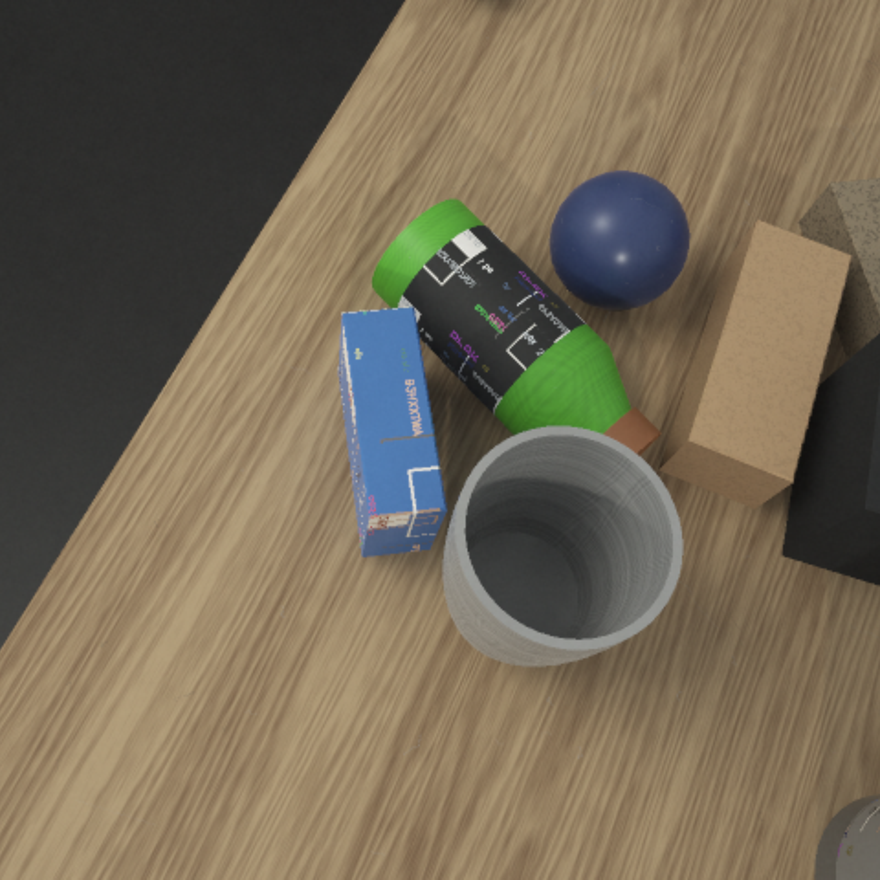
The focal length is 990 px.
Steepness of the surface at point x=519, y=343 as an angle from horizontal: 23°
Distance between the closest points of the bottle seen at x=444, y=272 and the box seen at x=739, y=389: 0.9 centimeters
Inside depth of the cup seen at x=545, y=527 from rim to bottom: 8.0 centimeters
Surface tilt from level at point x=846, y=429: 90°
